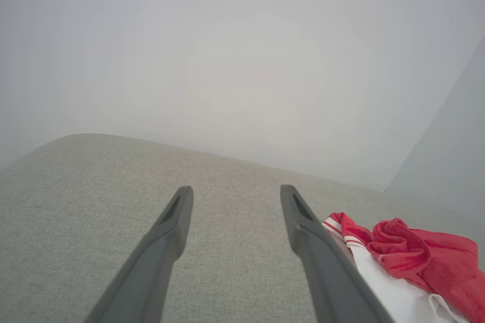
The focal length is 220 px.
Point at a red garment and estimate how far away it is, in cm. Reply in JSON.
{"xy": [431, 258], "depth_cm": 23.7}
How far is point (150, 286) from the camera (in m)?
0.06
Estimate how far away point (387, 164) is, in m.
0.78
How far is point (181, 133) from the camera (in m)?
0.69
